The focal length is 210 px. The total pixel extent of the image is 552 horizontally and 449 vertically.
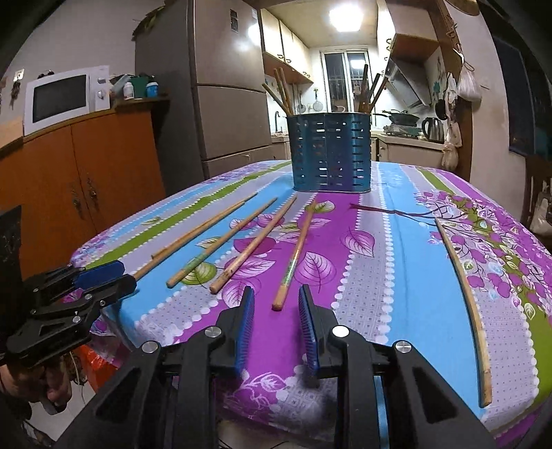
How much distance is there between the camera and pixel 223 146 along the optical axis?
88.9cm

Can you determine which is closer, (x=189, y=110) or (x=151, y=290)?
(x=151, y=290)

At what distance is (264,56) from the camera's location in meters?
1.489

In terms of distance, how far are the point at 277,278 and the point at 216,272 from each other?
57mm

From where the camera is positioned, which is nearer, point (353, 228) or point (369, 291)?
point (369, 291)

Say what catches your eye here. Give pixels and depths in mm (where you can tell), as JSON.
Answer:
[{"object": "orange cabinet", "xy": [86, 173]}, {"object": "blue slotted utensil holder", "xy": [331, 155], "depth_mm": 330}, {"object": "microwave", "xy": [58, 96]}, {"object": "curved chopstick", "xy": [462, 276]}]

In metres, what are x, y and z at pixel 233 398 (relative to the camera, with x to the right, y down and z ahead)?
(-0.021, 0.085, 0.085)

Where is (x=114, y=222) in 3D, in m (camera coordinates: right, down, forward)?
(-0.670, -0.055, 0.705)

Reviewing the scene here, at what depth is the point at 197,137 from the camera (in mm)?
801

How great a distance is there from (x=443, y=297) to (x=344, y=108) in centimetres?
359.6

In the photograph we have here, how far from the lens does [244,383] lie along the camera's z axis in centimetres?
8.8

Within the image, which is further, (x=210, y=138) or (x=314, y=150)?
(x=210, y=138)

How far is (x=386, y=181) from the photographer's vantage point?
394mm

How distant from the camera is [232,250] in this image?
217 millimetres

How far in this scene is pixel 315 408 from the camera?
72 millimetres

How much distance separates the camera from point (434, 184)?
1.228ft

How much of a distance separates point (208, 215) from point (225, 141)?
712mm

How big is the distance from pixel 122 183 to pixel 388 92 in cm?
343.4
